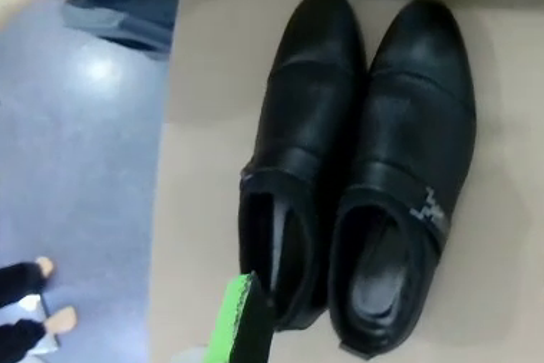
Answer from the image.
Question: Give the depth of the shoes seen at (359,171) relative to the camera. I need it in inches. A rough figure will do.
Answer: The camera is 14 inches from the shoes seen at (359,171).

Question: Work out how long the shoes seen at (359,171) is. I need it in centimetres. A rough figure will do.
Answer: Approximately 27 centimetres.

